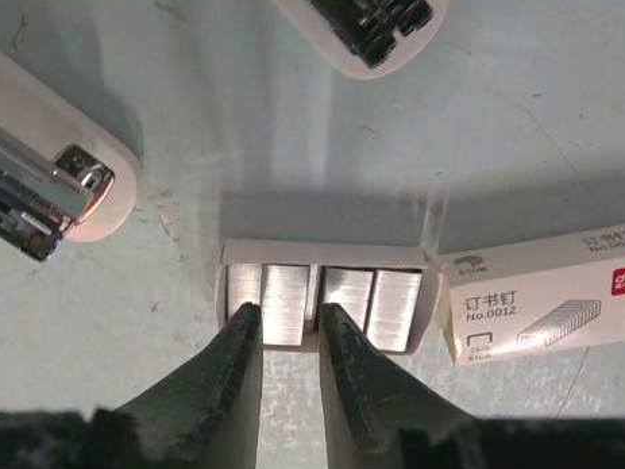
Input: the depth at the spot at pixel (578,49) (centimeters)? Digits only.
Output: 13.8
Input: From where this photo was taken, how far away is the white box seen at (550,295) (centimeters)? Digits only. If it isn't there, say "none".
Output: 15.3
Input: What's the depth of the staples seen at (370,303) in this frame (centimeters)? Digits only. If it isn't there, say "none".
Output: 15.6
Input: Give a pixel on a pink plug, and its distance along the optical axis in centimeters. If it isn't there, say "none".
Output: none
